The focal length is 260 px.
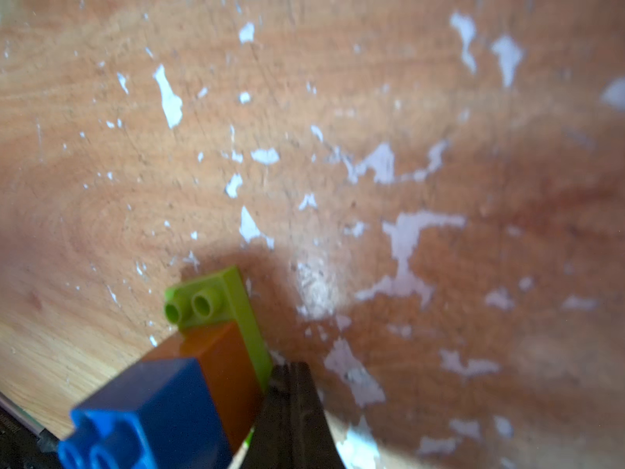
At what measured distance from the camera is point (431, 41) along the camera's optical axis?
64 millimetres

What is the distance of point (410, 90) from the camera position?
6.8 cm

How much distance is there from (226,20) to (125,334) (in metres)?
0.146

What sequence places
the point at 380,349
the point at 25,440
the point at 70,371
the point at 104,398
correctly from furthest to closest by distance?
the point at 25,440 > the point at 70,371 > the point at 380,349 > the point at 104,398

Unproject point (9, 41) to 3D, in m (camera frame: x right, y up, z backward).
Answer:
(-0.152, 0.091, -0.116)

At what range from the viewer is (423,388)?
8.5cm

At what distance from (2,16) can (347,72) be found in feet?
0.588

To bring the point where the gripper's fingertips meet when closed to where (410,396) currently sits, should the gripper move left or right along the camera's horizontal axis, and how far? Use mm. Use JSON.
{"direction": "right", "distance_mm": 38}

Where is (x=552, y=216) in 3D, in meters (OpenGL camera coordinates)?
(0.054, 0.004, -0.065)

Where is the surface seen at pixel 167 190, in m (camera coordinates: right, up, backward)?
(-0.060, 0.017, -0.102)

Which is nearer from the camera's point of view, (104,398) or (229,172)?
(104,398)

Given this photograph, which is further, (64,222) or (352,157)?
(64,222)

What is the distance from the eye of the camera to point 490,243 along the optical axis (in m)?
0.070

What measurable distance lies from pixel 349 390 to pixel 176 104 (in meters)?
0.114

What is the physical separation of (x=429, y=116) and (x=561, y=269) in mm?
45

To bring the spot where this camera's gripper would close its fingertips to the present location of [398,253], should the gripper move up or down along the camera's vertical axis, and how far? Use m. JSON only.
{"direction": "up", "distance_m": 0.043}

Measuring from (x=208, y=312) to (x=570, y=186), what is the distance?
0.103 meters

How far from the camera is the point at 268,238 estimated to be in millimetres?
92

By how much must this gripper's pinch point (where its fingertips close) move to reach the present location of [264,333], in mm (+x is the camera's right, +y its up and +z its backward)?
(-11, 13, -5)

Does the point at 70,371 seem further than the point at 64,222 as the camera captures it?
Yes

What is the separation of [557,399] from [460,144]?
6.5cm

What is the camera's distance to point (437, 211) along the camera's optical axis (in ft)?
0.238

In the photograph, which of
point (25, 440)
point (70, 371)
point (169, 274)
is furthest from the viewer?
point (25, 440)

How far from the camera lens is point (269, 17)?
7.5 centimetres

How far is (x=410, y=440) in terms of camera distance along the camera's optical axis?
9.1 centimetres

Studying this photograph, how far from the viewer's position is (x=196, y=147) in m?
0.093

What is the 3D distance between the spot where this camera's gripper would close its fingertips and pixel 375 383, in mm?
29
